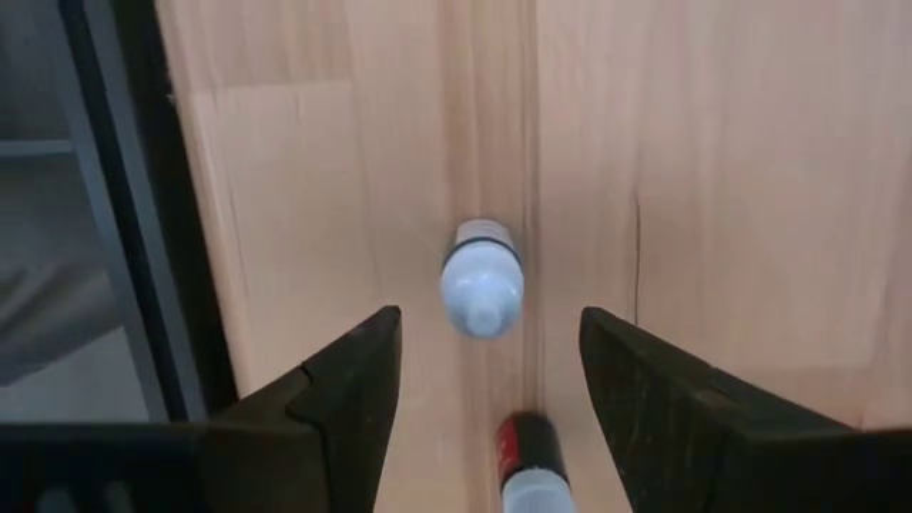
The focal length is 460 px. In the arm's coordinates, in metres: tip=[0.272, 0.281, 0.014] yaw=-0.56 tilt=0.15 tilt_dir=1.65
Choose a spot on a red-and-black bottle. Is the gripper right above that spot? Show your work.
Red-and-black bottle: at (530, 470)
Where the gripper would land: (500, 306)
Offset right in the picture ≈ 0.008 m
Offset up in the picture ≈ -0.037 m
Picture right, in the arm's axes = (cos(yaw), sin(yaw)) = (cos(-0.56), sin(-0.56)) = (0.847, -0.531)
Picture up, in the arm's axes = (-sin(yaw), cos(yaw)) = (0.531, 0.847)
Move = offset right · picture right + offset up · picture up = 0.008 · (0.847, -0.531) + (-0.037) · (0.531, 0.847) = (-0.013, -0.036) m
Goal = tip + move = (0.272, 0.281) + (-0.013, -0.036) = (0.259, 0.245) m
Length of the move = √((-0.013)² + (-0.036)²) = 0.038 m
Lined up (within 0.02 m)? 0.038 ≥ 0.02, so no
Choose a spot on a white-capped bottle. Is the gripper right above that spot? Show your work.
White-capped bottle: at (483, 278)
Where the gripper would land: (500, 306)
Offset right in the picture ≈ -0.004 m
Offset up in the picture ≈ 0.019 m
Picture right, in the arm's axes = (cos(yaw), sin(yaw)) = (cos(-0.56), sin(-0.56)) = (0.847, -0.531)
Picture up, in the arm's axes = (-sin(yaw), cos(yaw)) = (0.531, 0.847)
Move = offset right · picture right + offset up · picture up = -0.004 · (0.847, -0.531) + 0.019 · (0.531, 0.847) = (0.007, 0.018) m
Goal = tip + move = (0.272, 0.281) + (0.007, 0.018) = (0.279, 0.299) m
Length of the move = √(0.007² + 0.018²) = 0.019 m
Lined up (within 0.02 m)? 0.019 < 0.02, so yes
